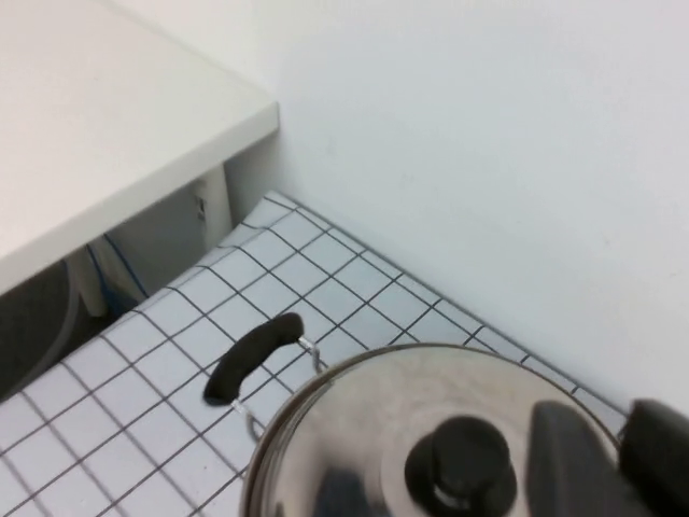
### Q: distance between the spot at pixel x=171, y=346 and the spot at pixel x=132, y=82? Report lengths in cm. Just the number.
34.5

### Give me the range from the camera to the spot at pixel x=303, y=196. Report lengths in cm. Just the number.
77.6

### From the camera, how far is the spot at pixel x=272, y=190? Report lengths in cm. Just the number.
81.2

